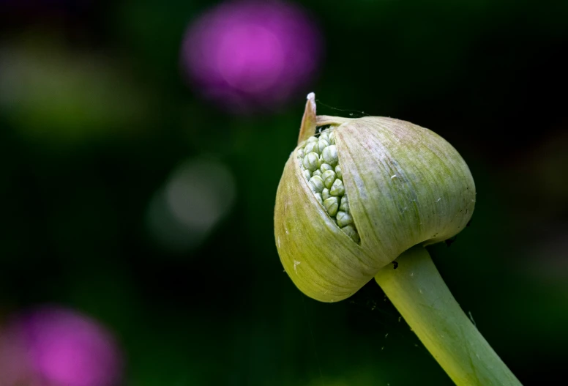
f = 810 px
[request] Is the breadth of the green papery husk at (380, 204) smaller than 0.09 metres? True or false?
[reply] true
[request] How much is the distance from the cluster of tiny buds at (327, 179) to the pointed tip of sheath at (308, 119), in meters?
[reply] 0.02
